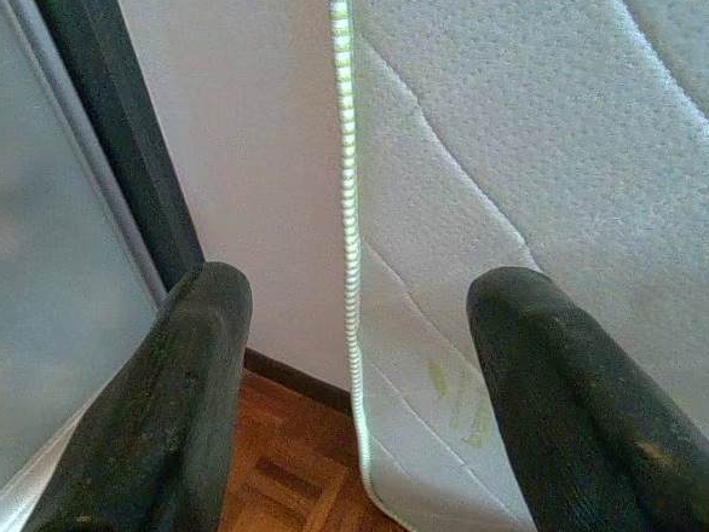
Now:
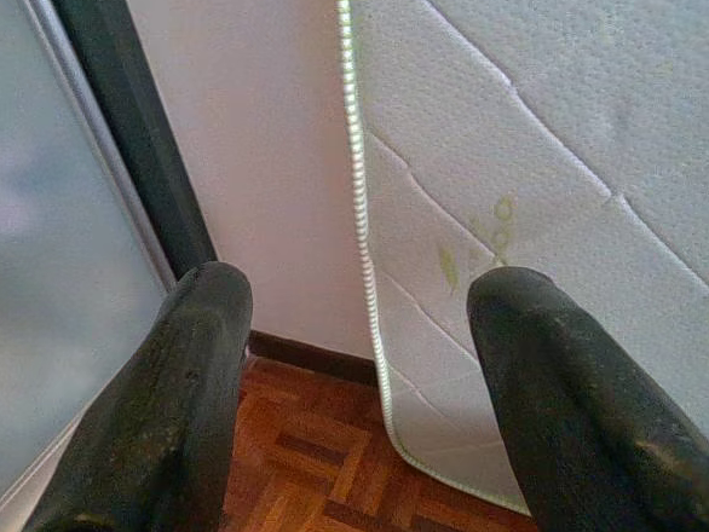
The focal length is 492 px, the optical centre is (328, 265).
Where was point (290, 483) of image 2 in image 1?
[263, 512]
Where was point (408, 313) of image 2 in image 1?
[391, 400]
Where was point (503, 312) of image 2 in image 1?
on the gripper
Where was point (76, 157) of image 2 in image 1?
[63, 173]
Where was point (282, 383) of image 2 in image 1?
[266, 402]
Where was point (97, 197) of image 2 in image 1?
[84, 212]
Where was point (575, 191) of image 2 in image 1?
hidden
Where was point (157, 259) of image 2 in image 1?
[147, 272]
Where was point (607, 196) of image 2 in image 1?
hidden
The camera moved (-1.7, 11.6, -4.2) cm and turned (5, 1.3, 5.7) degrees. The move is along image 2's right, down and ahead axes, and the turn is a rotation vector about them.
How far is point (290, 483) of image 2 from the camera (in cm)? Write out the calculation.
In image 1: (263, 512)
Lens distortion: small
Without the rotation = (263, 512) rotated by (-5, -1.3, -5.7) degrees = (276, 575)
Parallax in y = 575 − 483 = 92 px
Pixels from centre = 575 − 265 = 310 px
Depth = (focal length × move down − pixels from centre × move ahead) ÷ parallax = (492 × 11.6 − 310 × (-4.2)) ÷ 92 = (5707.2 − (-1302)) ÷ 92 = 7009.2 ÷ 92 = 76.2 cm
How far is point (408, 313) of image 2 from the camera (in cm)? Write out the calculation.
In image 1: (391, 400)
Lens distortion: small
Without the rotation = (391, 400) rotated by (-5, -1.3, -5.7) degrees = (397, 440)
Parallax in y = 440 − 313 = 127 px
Pixels from centre = 440 − 265 = 175 px
Depth = (focal length × move down − pixels from centre × move ahead) ÷ parallax = (492 × 11.6 − 175 × (-4.2)) ÷ 127 = (5707.2 − (-735)) ÷ 127 = 6442.2 ÷ 127 = 50.7 cm
